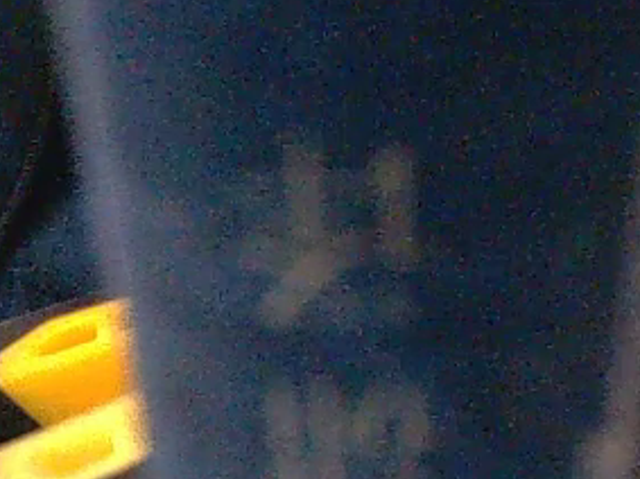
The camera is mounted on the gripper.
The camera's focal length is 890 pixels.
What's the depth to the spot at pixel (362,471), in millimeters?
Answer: 46 mm
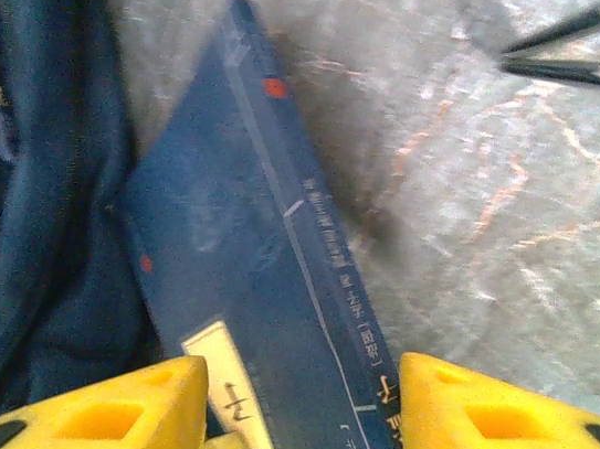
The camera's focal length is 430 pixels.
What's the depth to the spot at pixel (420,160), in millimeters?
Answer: 111 mm
